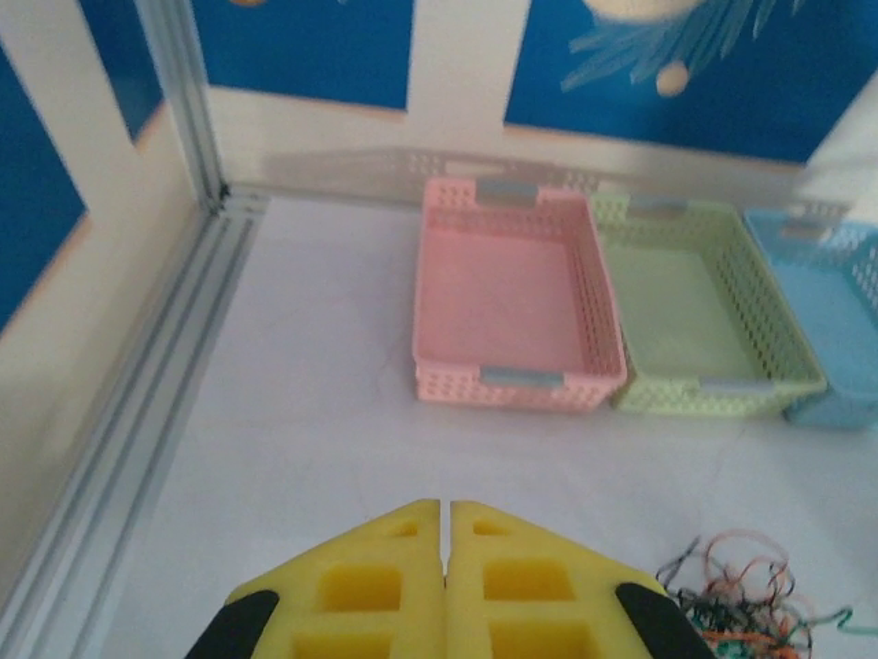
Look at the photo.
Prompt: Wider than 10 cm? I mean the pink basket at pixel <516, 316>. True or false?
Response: true

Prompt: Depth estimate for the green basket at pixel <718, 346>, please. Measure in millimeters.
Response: Close to 662 mm.

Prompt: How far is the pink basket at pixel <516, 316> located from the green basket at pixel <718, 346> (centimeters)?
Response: Around 25.4 cm, point to point.

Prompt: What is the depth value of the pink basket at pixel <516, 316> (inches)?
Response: Maybe 25.7 in.

